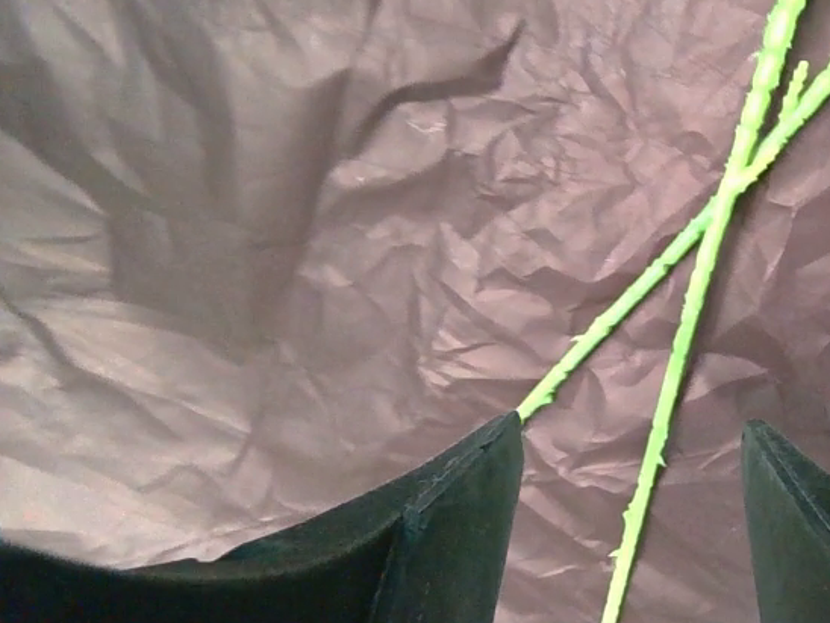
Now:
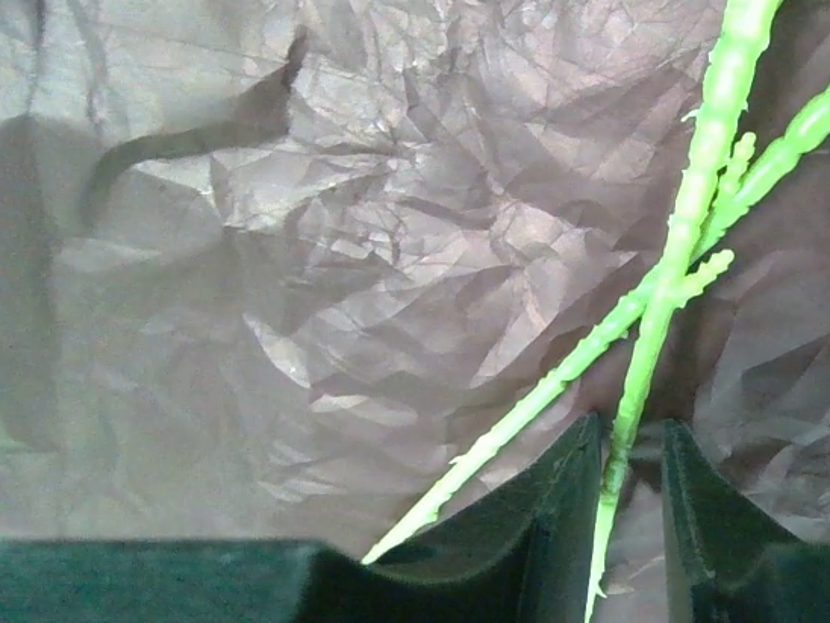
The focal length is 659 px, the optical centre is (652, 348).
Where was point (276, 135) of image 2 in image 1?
[492, 88]
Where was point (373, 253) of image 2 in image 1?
[541, 172]
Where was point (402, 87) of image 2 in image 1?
[579, 56]
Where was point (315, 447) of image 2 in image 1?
[470, 335]
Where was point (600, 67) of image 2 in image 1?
[710, 37]
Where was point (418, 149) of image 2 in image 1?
[583, 98]
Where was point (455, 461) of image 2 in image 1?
[573, 348]
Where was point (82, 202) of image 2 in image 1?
[360, 132]
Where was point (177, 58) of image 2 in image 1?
[444, 35]
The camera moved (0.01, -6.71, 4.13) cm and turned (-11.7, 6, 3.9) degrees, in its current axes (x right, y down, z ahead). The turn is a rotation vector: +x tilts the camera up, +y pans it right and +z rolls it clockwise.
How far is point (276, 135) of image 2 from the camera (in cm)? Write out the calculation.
Match in image 1: (492, 88)
Lens distortion: small
Without the rotation = (492, 88) rotated by (11.7, -6, -3.9) degrees = (368, -81)
Parallax in y = -81 − 135 = -216 px
Pixels from centre = -81 − 348 = -429 px
Depth = (focal length × move down − pixels from centre × move ahead) / parallax = (659 × (-6.71) − (-429) × 4.13) / (-216) = (-4421.89 − (-1771.77)) / (-216) = -2650.12 / (-216) = 12.3 cm
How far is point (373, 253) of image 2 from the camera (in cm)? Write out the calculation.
Match in image 1: (541, 172)
Lens distortion: small
Without the rotation = (541, 172) rotated by (11.7, -6, -3.9) degrees = (438, 22)
Parallax in y = 22 − 253 = -231 px
Pixels from centre = 22 − 348 = -326 px
Depth = (focal length × move down − pixels from centre × move ahead) / parallax = (659 × (-6.71) − (-326) × 4.13) / (-231) = (-4421.89 − (-1346.38)) / (-231) = -3075.51 / (-231) = 13.3 cm
